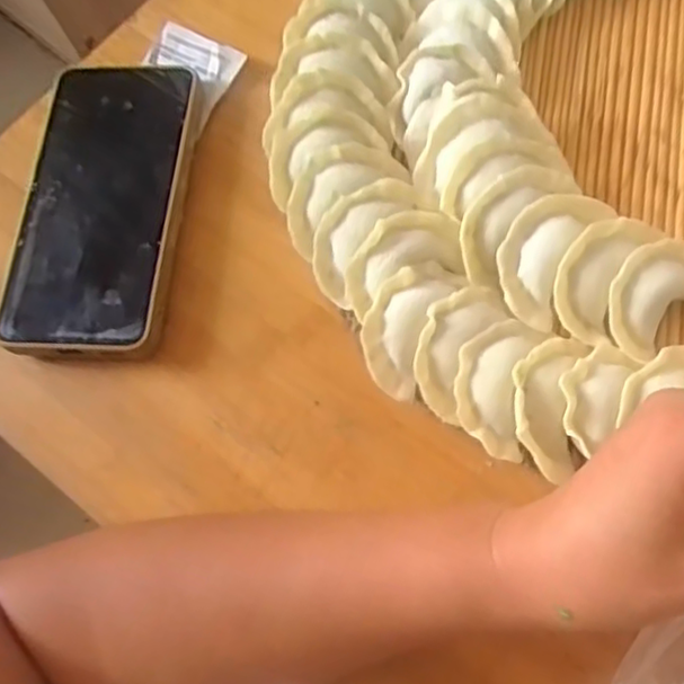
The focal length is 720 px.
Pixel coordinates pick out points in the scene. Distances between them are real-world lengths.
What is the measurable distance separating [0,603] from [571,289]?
0.26 m

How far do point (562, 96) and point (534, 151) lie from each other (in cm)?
5.8

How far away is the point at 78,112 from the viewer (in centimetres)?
43.2

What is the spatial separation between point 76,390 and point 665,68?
0.34 metres

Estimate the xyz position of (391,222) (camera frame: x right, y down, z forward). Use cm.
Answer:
(2.5, -5.3, 34.3)

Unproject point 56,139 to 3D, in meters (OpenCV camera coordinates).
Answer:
(-0.145, -0.102, 0.429)

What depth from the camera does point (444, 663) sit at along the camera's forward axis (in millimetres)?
279

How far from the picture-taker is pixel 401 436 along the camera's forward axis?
0.33 metres

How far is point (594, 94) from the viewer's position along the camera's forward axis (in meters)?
0.38

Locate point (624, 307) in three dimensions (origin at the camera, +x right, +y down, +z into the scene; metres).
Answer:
(0.125, -0.016, 0.308)

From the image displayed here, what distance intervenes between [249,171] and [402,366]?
0.494ft

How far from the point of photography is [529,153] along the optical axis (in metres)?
0.34

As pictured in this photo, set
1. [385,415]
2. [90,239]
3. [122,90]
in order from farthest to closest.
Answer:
1. [122,90]
2. [90,239]
3. [385,415]

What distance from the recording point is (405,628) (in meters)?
0.24

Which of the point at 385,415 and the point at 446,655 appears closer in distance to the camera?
the point at 446,655

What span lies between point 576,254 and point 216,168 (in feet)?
0.65

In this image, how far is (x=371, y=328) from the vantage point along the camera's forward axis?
13.05 inches

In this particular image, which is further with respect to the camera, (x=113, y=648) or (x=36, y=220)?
(x=36, y=220)

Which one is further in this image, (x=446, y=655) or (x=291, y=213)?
(x=291, y=213)

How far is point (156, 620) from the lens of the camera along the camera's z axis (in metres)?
0.26

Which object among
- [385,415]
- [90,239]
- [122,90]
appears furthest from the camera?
[122,90]

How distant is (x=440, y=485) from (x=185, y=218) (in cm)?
19.0

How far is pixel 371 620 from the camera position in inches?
9.39
